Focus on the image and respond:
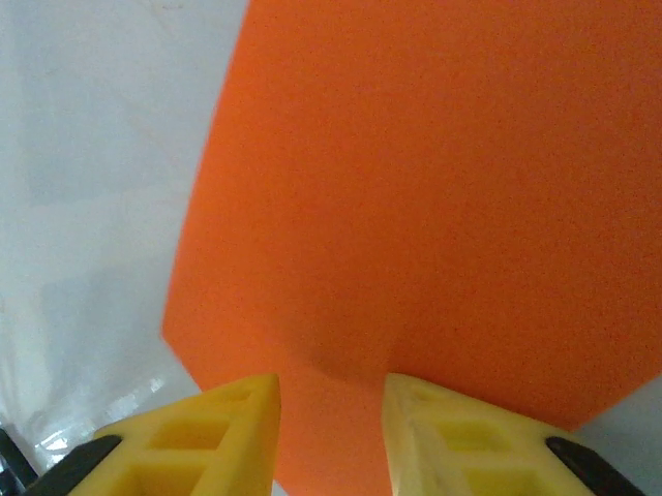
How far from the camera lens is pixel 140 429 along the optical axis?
0.217 feet

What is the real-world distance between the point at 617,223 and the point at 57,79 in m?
0.17

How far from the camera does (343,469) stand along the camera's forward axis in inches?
4.23

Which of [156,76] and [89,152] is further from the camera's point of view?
[89,152]

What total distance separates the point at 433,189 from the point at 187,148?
0.07 meters

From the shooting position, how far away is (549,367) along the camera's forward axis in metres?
0.07

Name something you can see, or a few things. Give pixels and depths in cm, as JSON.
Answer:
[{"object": "orange sheet", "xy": [434, 186], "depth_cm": 7.3}]

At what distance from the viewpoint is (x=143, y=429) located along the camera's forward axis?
6.6cm

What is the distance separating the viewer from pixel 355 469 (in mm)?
105

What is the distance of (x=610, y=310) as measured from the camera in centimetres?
6.3

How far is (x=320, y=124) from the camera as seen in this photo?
3.32 inches

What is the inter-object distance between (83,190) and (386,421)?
13.6cm

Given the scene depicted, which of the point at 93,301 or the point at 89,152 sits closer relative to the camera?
the point at 89,152

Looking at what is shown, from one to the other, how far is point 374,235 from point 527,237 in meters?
0.03

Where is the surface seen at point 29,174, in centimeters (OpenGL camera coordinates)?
(-13.1, 3.2, -17.6)

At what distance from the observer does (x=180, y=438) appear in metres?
0.07

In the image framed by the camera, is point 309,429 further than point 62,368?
No

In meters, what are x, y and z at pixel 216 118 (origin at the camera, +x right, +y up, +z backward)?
(-0.028, 0.032, -0.101)
